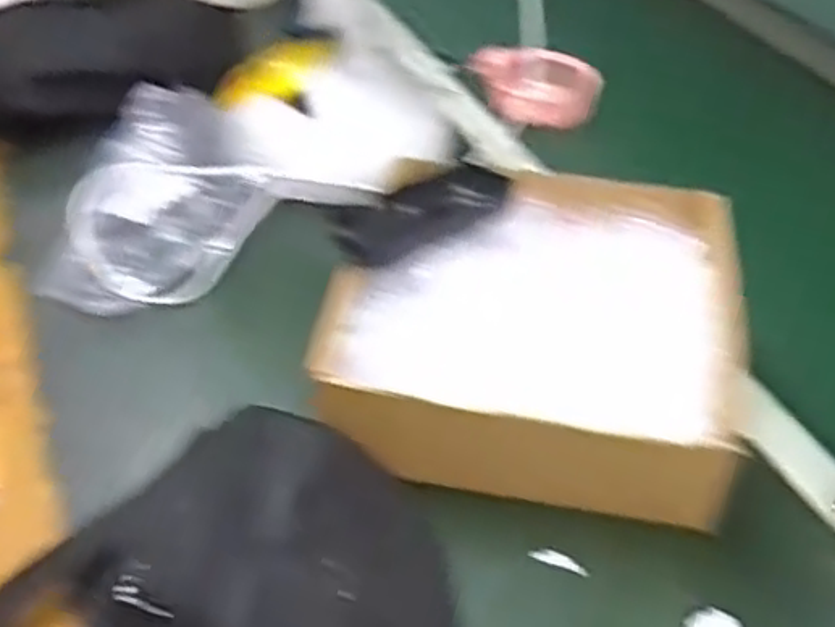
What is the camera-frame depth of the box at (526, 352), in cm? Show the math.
Edge pixels: (305, 352), (747, 352)
Actual size parallel to the image plane ≈ 24.6 cm
Size in the image = 747 − 305 = 442 px
Focal length ≈ 950 px
Depth = focal length × actual size / size in the image = 950 × 24.6 / 442 = 52.9 cm
